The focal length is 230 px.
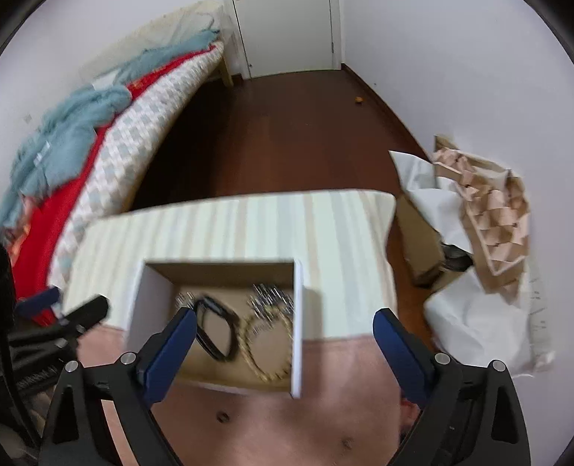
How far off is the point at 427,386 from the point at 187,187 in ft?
3.784

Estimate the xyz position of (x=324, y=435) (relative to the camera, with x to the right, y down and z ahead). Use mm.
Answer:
(41, 211, 166)

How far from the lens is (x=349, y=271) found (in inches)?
10.47

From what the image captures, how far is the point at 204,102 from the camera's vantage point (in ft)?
5.291

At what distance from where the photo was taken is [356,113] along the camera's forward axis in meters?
1.250

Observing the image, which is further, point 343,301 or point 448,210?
point 448,210

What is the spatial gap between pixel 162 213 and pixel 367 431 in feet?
1.414

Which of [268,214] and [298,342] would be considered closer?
[298,342]

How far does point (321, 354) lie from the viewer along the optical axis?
8.59 inches

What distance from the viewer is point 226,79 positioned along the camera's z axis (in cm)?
168.0

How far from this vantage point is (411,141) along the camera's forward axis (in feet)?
3.272

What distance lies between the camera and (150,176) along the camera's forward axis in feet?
3.748

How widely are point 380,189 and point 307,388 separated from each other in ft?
2.870

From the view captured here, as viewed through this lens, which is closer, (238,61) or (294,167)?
(294,167)

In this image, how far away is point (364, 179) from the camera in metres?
0.943

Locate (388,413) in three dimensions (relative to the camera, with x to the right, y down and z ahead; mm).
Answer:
(111, 192, 170)

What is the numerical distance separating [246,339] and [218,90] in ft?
7.014

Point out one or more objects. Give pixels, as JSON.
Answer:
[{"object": "black band", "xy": [216, 328]}, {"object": "gold bead bracelet", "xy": [268, 343]}, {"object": "small dark ring", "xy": [222, 416]}]
